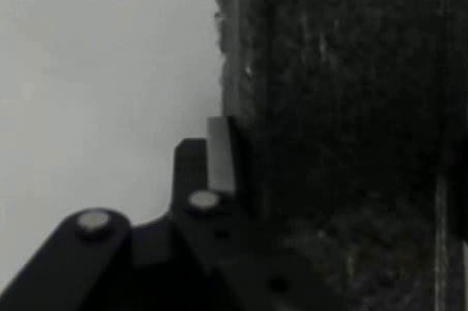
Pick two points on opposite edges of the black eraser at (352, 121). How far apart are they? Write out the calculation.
Real size ≈ 5.0 cm
Opposite edges: (230, 119), (466, 124)
Size in the image = √((466 − 230)² + (124 − 119)²) = 236 px
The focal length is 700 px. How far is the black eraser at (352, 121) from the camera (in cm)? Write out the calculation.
Distance = focal length × real size ÷ size in the image = 700 × 5.0 ÷ 236 = 14.8 cm
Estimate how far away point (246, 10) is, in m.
0.145
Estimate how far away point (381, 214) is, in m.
0.148
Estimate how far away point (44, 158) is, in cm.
17.2
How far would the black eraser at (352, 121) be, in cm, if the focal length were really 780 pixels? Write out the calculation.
Distance = focal length × real size ÷ size in the image = 780 × 5.0 ÷ 236 = 16.5 cm
